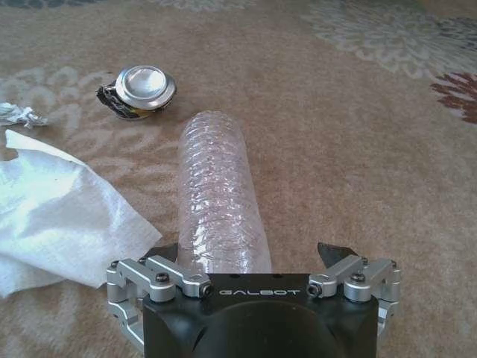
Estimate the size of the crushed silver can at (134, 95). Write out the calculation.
Physical size ≈ 7.3 cm
Edge pixels: (114, 111), (165, 73)
Size in the image = √((165 − 114)² + (111 − 73)²) = 64 px
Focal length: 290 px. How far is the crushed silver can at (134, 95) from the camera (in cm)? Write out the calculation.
Depth = focal length × physical size ÷ size in the image = 290 × 7.3 ÷ 64 = 33.1 cm
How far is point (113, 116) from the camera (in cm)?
34.5
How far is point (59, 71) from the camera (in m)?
0.398
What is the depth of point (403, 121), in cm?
40.5
